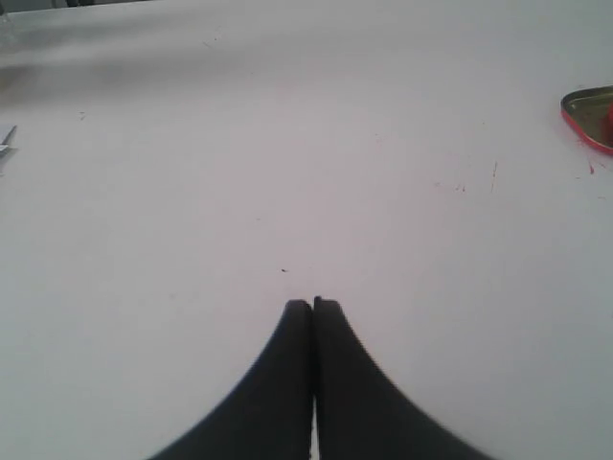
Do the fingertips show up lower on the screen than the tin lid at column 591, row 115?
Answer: Yes.
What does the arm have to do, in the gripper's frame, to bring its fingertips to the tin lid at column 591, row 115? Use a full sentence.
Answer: Relative to the gripper's fingertips, the tin lid at column 591, row 115 is positioned 22.6 cm right, 0.8 cm up and 28.0 cm forward.
